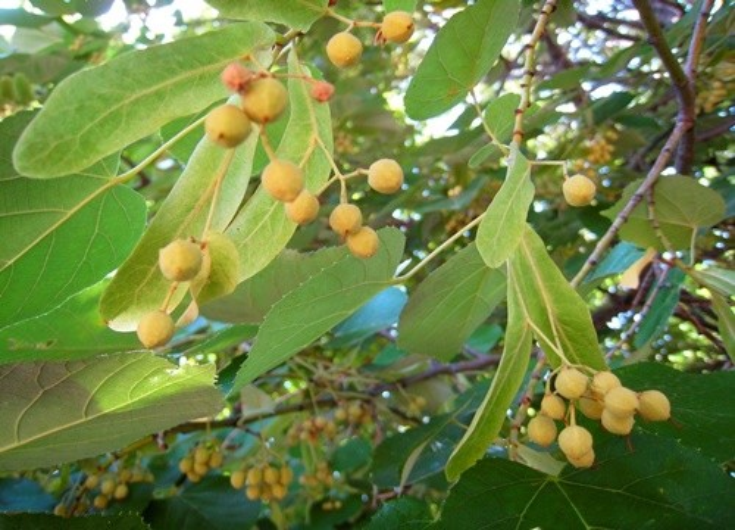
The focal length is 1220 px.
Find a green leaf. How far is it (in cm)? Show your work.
Location: (131, 99)
Opposite edges: (13, 158), (266, 28)
Size in the image = √((266 - 13)² + (158 - 28)²) = 284 px
True size ≈ 5.6 cm
Distance = focal length × true size / size in the image = 1220 × 5.6 / 284 = 24.1 cm
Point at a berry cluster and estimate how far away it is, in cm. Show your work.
Location: (593, 407)
Opposite edges: (528, 426), (665, 396)
Size in the image = √((665 - 528)² + (426 - 396)²) = 140 px
True size ≈ 3.1 cm
Distance = focal length × true size / size in the image = 1220 × 3.1 / 140 = 27.0 cm
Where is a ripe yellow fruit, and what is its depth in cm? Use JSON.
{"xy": [265, 100], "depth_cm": 22.9}
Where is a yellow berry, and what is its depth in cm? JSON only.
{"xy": [227, 125], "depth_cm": 22.8}
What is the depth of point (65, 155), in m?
0.24
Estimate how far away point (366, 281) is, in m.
0.33
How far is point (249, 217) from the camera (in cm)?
28.0
